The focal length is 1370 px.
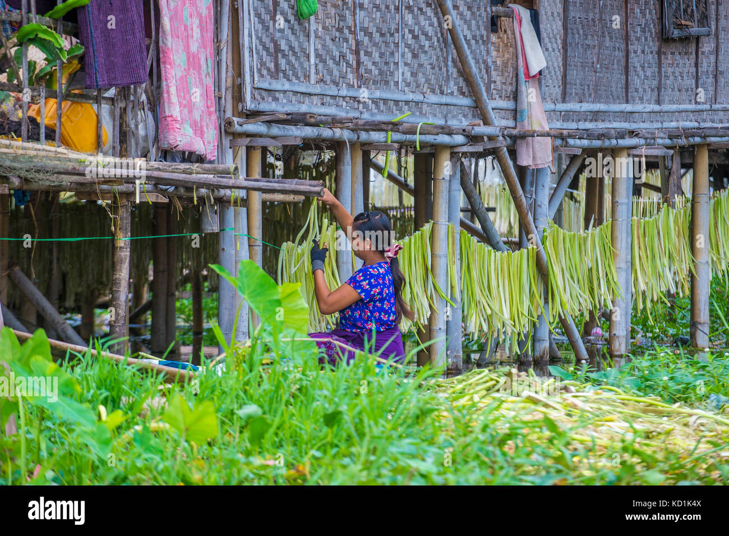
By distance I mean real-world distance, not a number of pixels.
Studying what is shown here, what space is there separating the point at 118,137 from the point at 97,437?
4796 mm

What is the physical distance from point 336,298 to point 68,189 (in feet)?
7.01

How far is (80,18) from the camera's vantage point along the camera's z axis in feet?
27.2

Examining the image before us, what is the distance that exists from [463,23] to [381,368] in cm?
715

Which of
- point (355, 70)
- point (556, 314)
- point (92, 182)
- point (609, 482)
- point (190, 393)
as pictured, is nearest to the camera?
point (609, 482)

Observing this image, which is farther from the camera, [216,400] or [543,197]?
[543,197]

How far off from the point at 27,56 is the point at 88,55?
51 cm

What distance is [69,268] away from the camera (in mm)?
14844

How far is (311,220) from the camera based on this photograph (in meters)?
10.7

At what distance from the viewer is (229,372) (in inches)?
196

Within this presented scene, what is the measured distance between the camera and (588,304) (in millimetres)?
13148

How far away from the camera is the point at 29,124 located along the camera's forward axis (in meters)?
8.59

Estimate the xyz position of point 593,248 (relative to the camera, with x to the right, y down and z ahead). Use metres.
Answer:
(2.21, -0.19, 13.29)

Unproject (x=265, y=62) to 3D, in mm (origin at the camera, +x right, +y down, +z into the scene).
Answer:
(-722, -1501, 10023)

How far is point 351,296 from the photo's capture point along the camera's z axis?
271 inches

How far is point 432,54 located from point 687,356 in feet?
13.2

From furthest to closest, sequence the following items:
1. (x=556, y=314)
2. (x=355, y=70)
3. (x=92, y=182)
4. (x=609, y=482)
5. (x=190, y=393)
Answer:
(x=556, y=314) > (x=355, y=70) > (x=92, y=182) > (x=190, y=393) > (x=609, y=482)

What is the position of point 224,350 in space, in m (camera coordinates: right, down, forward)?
(-0.54, 0.32, 5.31)

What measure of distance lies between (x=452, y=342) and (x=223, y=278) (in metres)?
2.70

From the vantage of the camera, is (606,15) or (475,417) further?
(606,15)

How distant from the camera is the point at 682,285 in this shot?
1566cm

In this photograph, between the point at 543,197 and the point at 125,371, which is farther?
the point at 543,197

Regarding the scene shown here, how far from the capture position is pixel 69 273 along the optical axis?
49.0 ft
